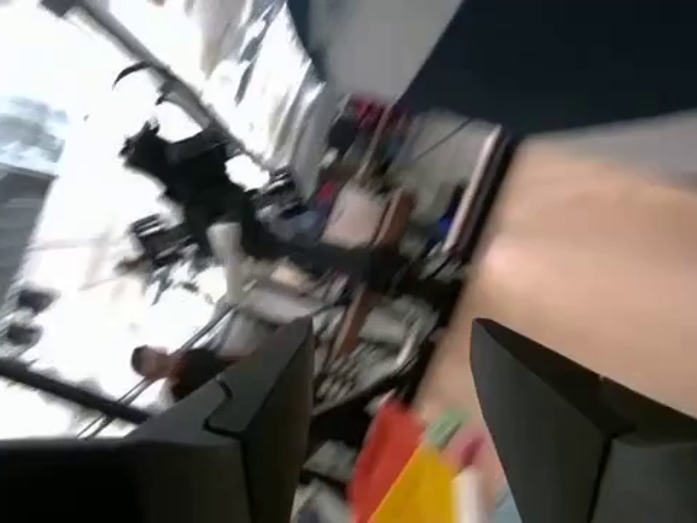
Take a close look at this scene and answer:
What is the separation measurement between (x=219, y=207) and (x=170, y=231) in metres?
0.061

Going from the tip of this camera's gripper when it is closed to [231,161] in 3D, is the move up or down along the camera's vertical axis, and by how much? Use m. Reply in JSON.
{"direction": "up", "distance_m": 0.130}

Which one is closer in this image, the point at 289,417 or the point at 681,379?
the point at 289,417

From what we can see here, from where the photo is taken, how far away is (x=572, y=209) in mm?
476

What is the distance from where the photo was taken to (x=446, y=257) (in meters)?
0.756

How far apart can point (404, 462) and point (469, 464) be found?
0.136 meters

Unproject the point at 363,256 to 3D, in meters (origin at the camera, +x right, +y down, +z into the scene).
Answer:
(0.024, -0.008, 0.727)

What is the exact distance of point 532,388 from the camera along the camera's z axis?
77 millimetres

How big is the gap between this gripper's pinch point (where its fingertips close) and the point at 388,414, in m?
0.624

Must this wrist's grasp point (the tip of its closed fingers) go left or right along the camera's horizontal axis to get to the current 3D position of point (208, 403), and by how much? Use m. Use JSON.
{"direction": "left", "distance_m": 0.032}

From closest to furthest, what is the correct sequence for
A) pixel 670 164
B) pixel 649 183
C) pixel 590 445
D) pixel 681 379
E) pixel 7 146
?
pixel 590 445 < pixel 670 164 < pixel 681 379 < pixel 649 183 < pixel 7 146

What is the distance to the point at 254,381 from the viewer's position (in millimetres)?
73

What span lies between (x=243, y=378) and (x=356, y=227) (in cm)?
258.1

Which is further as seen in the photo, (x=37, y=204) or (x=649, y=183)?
(x=37, y=204)

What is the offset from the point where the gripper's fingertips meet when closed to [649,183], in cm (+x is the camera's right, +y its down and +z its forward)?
(22.7, -8.0, 25.9)

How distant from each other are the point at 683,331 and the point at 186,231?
0.458 metres

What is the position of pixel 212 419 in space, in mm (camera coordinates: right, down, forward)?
(-18, 21, 62)

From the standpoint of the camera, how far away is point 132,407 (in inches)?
29.87

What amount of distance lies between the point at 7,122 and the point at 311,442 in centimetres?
236.2

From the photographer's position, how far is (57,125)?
8.284ft

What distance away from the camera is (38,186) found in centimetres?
255.9

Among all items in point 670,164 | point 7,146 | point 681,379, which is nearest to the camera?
point 670,164

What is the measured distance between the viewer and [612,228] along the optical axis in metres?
0.397

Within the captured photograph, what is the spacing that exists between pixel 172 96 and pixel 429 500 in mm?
3244

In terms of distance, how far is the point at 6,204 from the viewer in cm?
242.0

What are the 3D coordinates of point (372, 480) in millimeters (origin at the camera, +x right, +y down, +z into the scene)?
(35, 315, 680)

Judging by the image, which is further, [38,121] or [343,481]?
[38,121]
